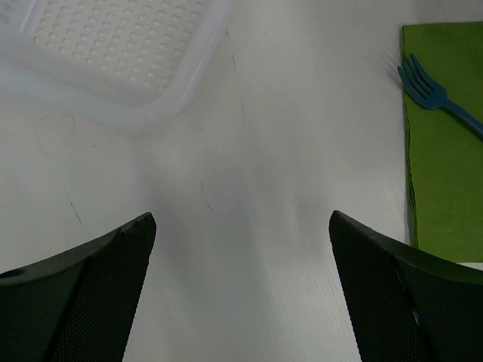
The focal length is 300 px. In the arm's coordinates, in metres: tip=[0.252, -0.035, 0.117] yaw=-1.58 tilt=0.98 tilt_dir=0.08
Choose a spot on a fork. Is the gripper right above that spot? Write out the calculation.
Fork: pixel (432, 96)
Going straight down, the gripper lands at: (256, 212)
Error right in the image ≈ 0.143 m
Error up in the image ≈ 0.090 m
Image right, in the arm's axes = (cos(yaw), sin(yaw)) = (cos(-1.58), sin(-1.58)) = (-0.009, -1.000)
Image up, in the arm's axes = (-sin(yaw), cos(yaw)) = (1.000, -0.009)
Move = error right × image right + error up × image up = 0.143 × (-0.009, -1.000) + 0.090 × (1.000, -0.009) = (0.089, -0.144) m
New position = tip + move = (0.252, -0.035) + (0.089, -0.144) = (0.341, -0.179) m
Length of the move = √(0.089² + (-0.144)²) = 0.169 m
Lined up (within 0.02 m)? 0.169 ≥ 0.02, so no
